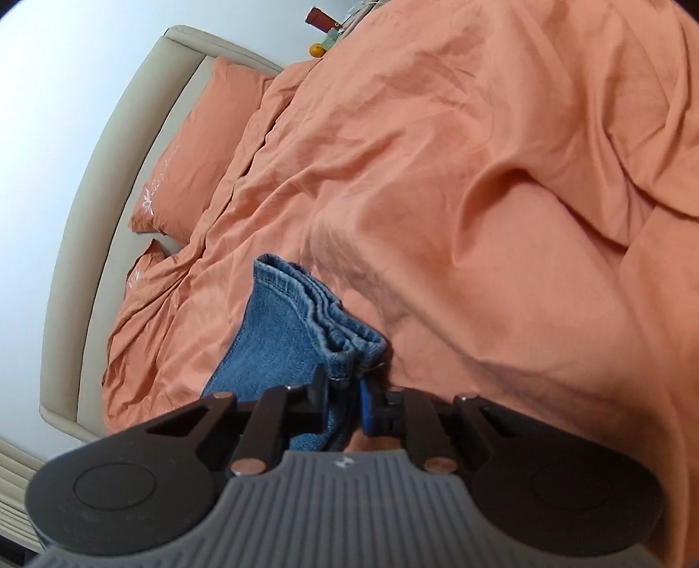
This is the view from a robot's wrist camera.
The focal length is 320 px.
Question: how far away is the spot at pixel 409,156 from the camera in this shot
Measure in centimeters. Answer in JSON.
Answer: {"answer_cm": 14}

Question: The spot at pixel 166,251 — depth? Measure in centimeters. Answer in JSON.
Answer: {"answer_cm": 102}

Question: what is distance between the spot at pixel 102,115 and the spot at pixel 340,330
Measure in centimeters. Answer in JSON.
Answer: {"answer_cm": 140}

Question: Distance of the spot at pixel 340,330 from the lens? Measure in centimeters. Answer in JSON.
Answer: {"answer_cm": 14}

